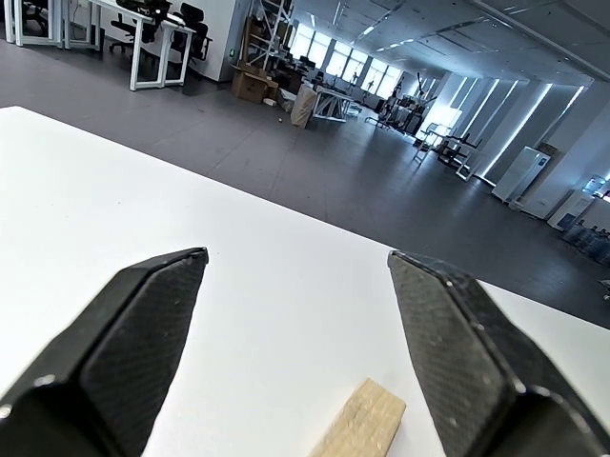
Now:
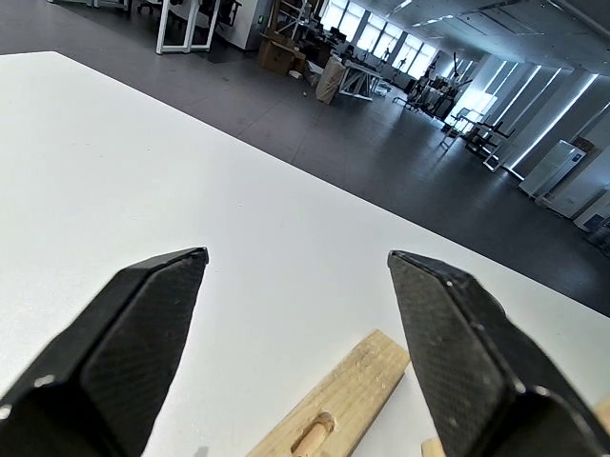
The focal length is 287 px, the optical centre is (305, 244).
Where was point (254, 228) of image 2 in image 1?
[235, 279]
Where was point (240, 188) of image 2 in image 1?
[220, 237]
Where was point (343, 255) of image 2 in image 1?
[328, 296]
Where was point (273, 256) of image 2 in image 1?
[257, 308]
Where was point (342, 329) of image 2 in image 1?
[333, 381]
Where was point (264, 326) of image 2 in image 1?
[252, 391]
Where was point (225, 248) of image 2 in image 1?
[207, 306]
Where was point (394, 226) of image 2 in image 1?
[376, 256]
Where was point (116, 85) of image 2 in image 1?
[88, 140]
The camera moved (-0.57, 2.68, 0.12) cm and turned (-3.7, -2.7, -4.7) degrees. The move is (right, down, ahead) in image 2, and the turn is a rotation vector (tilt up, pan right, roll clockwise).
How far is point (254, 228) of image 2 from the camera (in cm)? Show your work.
Same point in image 1: (235, 279)
Lens distortion: small
Corrected for the turn = (235, 279) rotated by (3.7, 2.7, 4.7) degrees = (248, 255)
Disparity in y = 255 − 228 = 27 px
Pixels from centre = 255 − 244 = 11 px
Depth = (focal length × move down − pixels from centre × move ahead) / disparity = (287 × 2.68 − 11 × 0.12) / 27 = (769.16 − 1.32) / 27 = 767.84 / 27 = 28.4 cm
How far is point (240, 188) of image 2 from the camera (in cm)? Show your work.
Same point in image 1: (220, 237)
Lens distortion: small
Corrected for the turn = (220, 237) rotated by (3.7, 2.7, 4.7) degrees = (236, 212)
Disparity in y = 212 − 188 = 24 px
Pixels from centre = 212 − 244 = -32 px
Depth = (focal length × move down − pixels from centre × move ahead) / disparity = (287 × 2.68 − (-32) × 0.12) / 24 = (769.16 − (-3.84)) / 24 = 773 / 24 = 32.2 cm
